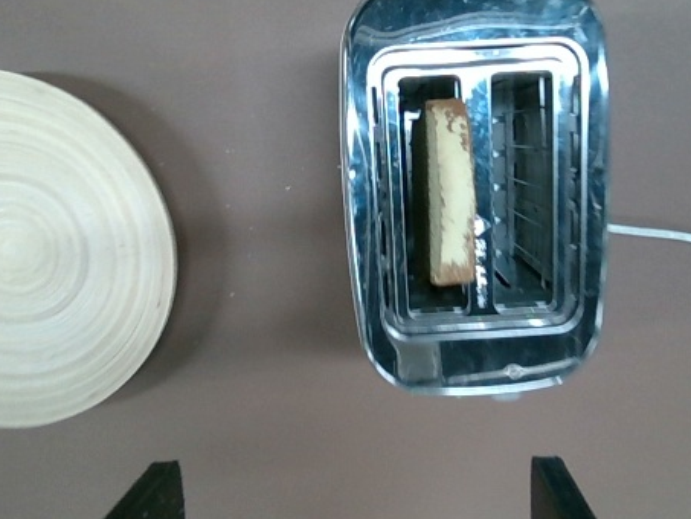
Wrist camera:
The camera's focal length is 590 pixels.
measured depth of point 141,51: 20.0 in
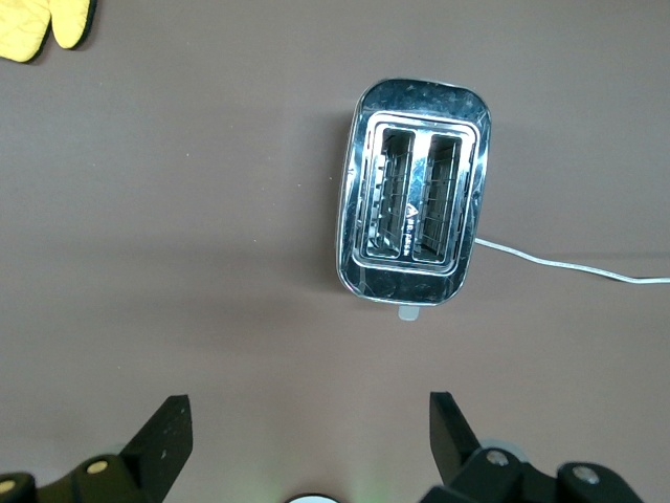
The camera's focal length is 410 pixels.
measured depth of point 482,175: 17.6 in
